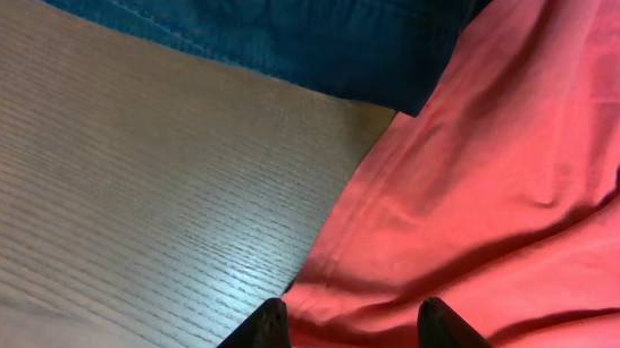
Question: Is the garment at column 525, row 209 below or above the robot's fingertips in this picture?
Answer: above

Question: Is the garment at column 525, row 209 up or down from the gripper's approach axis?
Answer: down

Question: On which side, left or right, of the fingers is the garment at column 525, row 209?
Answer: right

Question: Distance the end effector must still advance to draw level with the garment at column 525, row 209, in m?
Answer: 0.129

